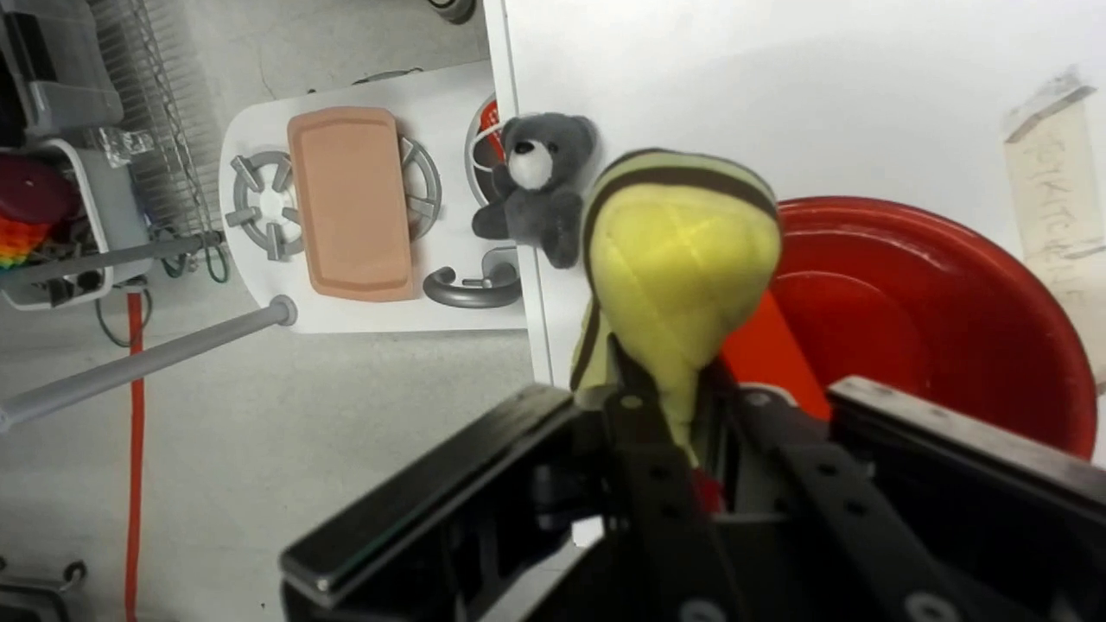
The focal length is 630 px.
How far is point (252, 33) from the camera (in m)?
1.24
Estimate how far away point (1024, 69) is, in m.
0.23
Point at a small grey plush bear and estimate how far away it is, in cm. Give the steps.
Position in the image: (539, 180)
Edges: (524, 243), (546, 113)
Apparent size = sqrt((546 - 524)**2 + (243 - 113)**2) = 132 px
Physical size ~ 5.5 cm
Depth = focal length * physical size / apparent size = 630 * 5.5 / 132 = 26.2 cm
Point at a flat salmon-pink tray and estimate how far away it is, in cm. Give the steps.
Position in the image: (350, 207)
Edges: (339, 107), (363, 300)
Apparent size = sqrt((363 - 339)**2 + (300 - 107)**2) = 194 px
Physical size ~ 22.0 cm
Depth = focal length * physical size / apparent size = 630 * 22.0 / 194 = 71.4 cm
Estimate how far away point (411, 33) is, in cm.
113.1
